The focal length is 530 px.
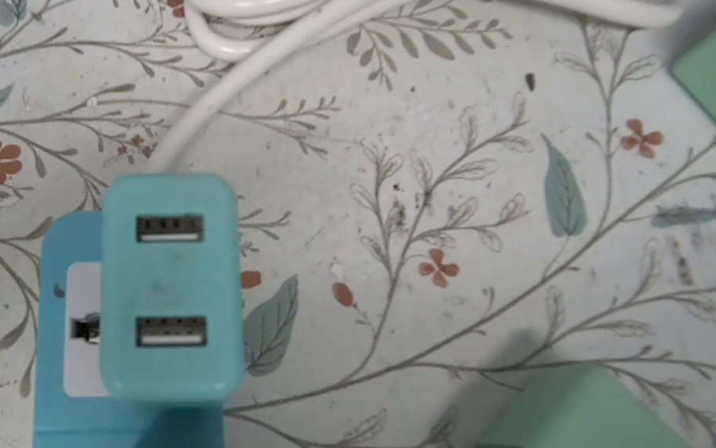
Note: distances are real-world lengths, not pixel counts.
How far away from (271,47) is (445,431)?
131mm

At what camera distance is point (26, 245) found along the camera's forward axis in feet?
0.49

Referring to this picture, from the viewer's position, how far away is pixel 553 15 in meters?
0.24

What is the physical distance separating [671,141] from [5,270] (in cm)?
23.3

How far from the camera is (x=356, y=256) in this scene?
0.18 meters

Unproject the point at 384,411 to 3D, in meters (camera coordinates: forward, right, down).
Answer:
(0.171, 0.007, 0.055)

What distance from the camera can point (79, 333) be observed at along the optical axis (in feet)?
0.39

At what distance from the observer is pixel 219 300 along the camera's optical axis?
0.297ft

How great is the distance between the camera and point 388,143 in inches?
7.95

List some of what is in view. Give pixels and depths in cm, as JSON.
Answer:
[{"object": "blue power strip", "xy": [69, 422], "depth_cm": 11.0}]

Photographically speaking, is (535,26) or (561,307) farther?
(535,26)

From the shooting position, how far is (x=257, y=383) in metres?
0.16

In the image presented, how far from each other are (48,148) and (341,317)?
113 millimetres

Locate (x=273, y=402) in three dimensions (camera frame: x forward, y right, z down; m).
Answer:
(0.161, -0.026, 0.052)

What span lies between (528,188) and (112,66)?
0.494ft

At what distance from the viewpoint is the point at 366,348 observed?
17.5 centimetres

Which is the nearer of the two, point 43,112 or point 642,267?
point 43,112

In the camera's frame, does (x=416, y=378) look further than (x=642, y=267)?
No
